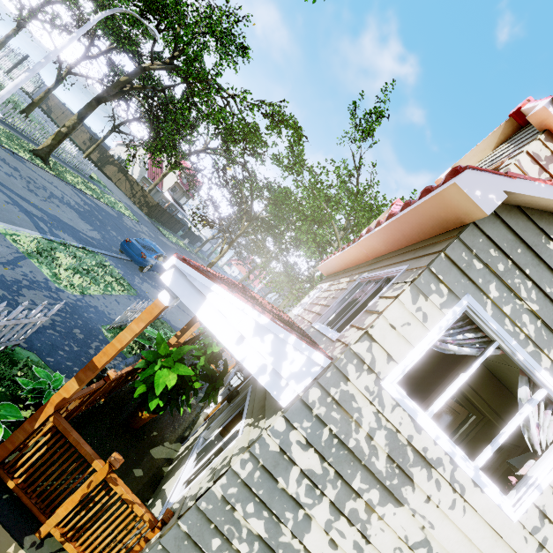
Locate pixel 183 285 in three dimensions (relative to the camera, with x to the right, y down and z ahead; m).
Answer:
(-1.01, 0.10, 3.08)

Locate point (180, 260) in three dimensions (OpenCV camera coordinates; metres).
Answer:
(-1.04, -0.17, 3.07)

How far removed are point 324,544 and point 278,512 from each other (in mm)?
574

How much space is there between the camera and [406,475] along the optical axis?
297 centimetres

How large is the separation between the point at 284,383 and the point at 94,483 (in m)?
2.30

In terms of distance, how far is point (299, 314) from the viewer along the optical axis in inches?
324

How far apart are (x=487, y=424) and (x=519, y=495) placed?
4.95 meters

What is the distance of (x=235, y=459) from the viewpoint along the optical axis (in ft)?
9.69

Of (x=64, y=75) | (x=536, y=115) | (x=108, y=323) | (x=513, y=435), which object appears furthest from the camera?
(x=64, y=75)

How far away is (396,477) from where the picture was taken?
2.96 m

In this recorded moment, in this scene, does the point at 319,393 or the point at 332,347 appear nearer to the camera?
the point at 319,393

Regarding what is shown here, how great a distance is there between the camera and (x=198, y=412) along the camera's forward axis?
7541 mm

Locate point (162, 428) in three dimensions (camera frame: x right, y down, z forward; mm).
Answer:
(-2376, 3173, 5911)

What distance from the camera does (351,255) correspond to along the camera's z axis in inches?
279

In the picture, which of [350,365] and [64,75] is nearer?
[350,365]

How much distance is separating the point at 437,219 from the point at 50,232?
12.5 m

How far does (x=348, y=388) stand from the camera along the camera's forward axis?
3015mm

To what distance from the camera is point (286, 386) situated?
303 centimetres

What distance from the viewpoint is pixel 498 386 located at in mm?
6019

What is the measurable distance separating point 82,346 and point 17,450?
3.76 m

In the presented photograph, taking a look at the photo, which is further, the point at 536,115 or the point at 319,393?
the point at 536,115

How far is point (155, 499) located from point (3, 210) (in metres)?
9.89

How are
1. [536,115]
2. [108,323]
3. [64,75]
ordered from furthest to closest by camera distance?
[64,75] > [108,323] > [536,115]
